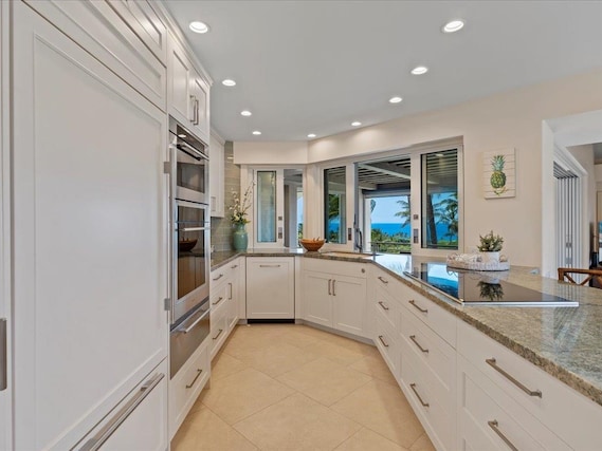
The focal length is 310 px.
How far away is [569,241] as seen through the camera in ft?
14.0

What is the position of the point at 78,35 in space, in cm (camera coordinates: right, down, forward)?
(-67, -57, 93)

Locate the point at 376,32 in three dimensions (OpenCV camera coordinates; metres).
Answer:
(0.44, -1.14, 1.80)

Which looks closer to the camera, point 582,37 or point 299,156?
point 582,37

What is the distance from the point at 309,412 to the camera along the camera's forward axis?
1.97 metres

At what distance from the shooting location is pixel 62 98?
0.88 meters

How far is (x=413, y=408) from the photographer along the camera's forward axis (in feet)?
6.17

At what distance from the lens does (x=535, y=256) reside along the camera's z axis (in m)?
2.47

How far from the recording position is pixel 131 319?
49.0 inches

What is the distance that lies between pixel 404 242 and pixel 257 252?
2.13 m

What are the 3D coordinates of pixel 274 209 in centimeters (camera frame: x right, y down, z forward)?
(-37, -23, 438)

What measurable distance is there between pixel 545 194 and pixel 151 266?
2.89 m

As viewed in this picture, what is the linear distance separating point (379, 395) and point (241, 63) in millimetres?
2530

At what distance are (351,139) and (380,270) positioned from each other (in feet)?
5.66

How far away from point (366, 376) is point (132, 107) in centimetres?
237

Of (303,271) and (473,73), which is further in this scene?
(303,271)

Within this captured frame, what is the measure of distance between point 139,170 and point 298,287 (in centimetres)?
262

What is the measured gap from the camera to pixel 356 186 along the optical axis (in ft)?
12.8

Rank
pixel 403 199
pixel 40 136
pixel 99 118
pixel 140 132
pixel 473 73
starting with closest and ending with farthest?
1. pixel 40 136
2. pixel 99 118
3. pixel 140 132
4. pixel 473 73
5. pixel 403 199

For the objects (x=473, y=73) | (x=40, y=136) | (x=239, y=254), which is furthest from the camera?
(x=239, y=254)

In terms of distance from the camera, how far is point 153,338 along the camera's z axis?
1.42 m

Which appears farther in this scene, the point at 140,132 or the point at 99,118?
the point at 140,132

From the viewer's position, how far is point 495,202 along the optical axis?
2.68 m
